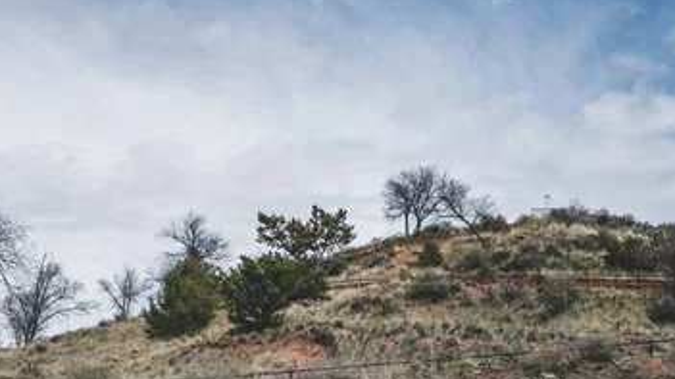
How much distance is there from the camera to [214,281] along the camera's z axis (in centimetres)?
3975

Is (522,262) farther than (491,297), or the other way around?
(522,262)

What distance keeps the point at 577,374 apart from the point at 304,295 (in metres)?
18.0

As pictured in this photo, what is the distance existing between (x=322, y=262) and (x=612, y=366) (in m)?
33.7

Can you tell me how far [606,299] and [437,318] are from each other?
7357 mm

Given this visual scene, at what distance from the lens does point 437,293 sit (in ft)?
114

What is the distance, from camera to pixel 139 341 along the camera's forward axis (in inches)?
1502

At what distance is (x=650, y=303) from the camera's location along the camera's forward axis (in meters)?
29.4

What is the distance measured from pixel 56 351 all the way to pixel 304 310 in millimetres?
14644

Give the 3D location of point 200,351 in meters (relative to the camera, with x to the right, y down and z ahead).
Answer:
(-5.19, 6.15, 28.05)

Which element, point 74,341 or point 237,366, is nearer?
point 237,366

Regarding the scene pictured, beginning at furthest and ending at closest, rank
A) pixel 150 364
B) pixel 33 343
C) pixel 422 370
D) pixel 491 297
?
pixel 33 343 → pixel 491 297 → pixel 150 364 → pixel 422 370

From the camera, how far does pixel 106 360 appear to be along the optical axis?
29913mm

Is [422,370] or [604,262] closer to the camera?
[422,370]

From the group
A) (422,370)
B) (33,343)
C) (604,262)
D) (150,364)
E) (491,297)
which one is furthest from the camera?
(33,343)

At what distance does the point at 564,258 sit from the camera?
42.2 m

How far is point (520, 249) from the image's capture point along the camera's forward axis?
44.9 metres

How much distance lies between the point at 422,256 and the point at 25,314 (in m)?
32.9

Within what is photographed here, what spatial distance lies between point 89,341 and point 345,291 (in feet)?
50.7

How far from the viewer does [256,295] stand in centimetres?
3203

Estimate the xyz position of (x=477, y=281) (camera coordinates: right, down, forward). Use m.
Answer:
(7.19, 4.72, 37.35)

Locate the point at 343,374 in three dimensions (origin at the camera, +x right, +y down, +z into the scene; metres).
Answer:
(0.16, 4.87, 19.41)

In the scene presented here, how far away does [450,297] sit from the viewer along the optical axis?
34.3 meters
